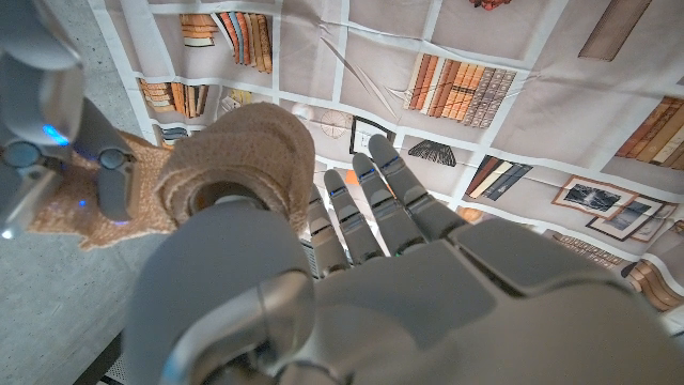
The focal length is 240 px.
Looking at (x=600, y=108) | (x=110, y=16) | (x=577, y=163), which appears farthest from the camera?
(x=110, y=16)

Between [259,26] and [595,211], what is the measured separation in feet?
2.766

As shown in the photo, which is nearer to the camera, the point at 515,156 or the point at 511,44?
the point at 511,44

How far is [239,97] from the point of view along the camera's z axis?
24.58 inches

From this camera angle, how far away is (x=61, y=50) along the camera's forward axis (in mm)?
63

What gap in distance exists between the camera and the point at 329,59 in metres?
0.534

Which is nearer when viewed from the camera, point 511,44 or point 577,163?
point 511,44

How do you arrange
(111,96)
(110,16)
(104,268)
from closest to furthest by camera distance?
1. (110,16)
2. (111,96)
3. (104,268)

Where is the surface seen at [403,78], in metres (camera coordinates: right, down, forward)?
(0.141, -0.232, 0.503)

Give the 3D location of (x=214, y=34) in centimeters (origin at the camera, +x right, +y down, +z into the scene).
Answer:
(-30.0, -36.7, 58.2)

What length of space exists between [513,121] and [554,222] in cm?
27.1

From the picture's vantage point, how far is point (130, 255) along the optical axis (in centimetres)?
108.1

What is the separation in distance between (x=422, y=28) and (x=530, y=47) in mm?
190

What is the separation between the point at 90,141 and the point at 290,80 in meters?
0.516

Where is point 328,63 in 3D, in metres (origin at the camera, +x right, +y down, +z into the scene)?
(-0.018, -0.280, 0.540)

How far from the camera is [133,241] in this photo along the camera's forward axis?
1.069 m

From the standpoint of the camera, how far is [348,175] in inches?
26.77

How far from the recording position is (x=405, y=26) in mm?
456

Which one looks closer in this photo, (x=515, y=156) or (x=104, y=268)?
(x=515, y=156)

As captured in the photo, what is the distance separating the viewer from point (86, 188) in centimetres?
10.5

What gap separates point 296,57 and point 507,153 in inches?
20.07

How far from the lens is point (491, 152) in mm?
533

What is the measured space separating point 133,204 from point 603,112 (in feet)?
2.252
